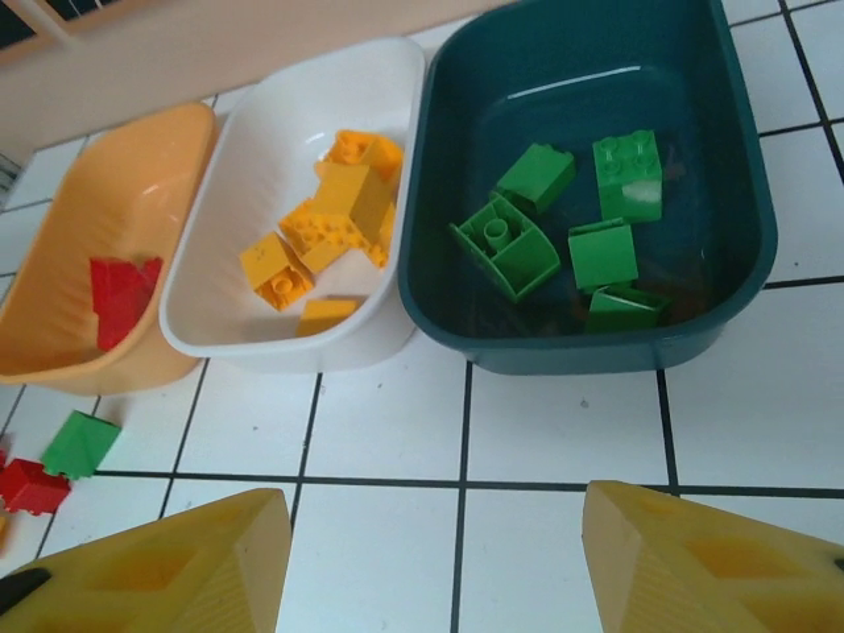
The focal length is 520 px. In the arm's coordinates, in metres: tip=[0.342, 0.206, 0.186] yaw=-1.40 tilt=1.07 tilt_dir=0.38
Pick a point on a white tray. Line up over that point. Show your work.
White tray: pixel (364, 86)
Going straight down, the gripper lands at: (574, 595)
Gap right in the image ~ -0.093 m
Gap up in the image ~ 0.345 m
Image right, in the arm's axes = (cos(yaw), sin(yaw)) = (cos(-1.40), sin(-1.40)) = (0.170, -0.985)
Image up, in the arm's axes = (-sin(yaw), cos(yaw)) = (0.985, 0.170)
Move = gap right * image right + gap up * image up = -0.093 * (0.170, -0.985) + 0.345 * (0.985, 0.170) = (0.324, 0.150) m
Target = tip + move = (0.342, 0.206) + (0.324, 0.150) = (0.666, 0.356) m
Length of the move = sqrt(0.324**2 + 0.150**2) = 0.357 m
Lined up to begin with (within 0.02 m)? 0.357 >= 0.02, so no
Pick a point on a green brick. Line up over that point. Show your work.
Green brick: pixel (74, 454)
Going straight down, the gripper lands at: (574, 595)
Gap right in the image ~ -0.316 m
Gap up in the image ~ 0.095 m
Image right, in the arm's axes = (cos(yaw), sin(yaw)) = (cos(-1.40), sin(-1.40)) = (0.170, -0.985)
Image up, in the arm's axes = (-sin(yaw), cos(yaw)) = (0.985, 0.170)
Move = gap right * image right + gap up * image up = -0.316 * (0.170, -0.985) + 0.095 * (0.985, 0.170) = (0.040, 0.327) m
Target = tip + move = (0.342, 0.206) + (0.040, 0.327) = (0.382, 0.533) m
Length of the move = sqrt(0.040**2 + 0.327**2) = 0.329 m
Lined up to begin with (within 0.02 m)? 0.329 >= 0.02, so no
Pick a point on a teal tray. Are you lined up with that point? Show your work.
Teal tray: pixel (563, 73)
Going straight down, the gripper lands at: (574, 595)
Gap right in the image ~ 0.050 m (measured in the arm's xy plane; from this camera angle, the point appears left of the landing spot)
Gap up in the image ~ 0.317 m
Image right, in the arm's axes = (cos(yaw), sin(yaw)) = (cos(-1.40), sin(-1.40)) = (0.170, -0.985)
Image up, in the arm's axes = (-sin(yaw), cos(yaw)) = (0.985, 0.170)
Move = gap right * image right + gap up * image up = 0.050 * (0.170, -0.985) + 0.317 * (0.985, 0.170) = (0.321, 0.005) m
Target = tip + move = (0.342, 0.206) + (0.321, 0.005) = (0.663, 0.211) m
Length of the move = sqrt(0.321**2 + 0.005**2) = 0.321 m
Lined up (within 0.02 m)? 0.321 >= 0.02, so no
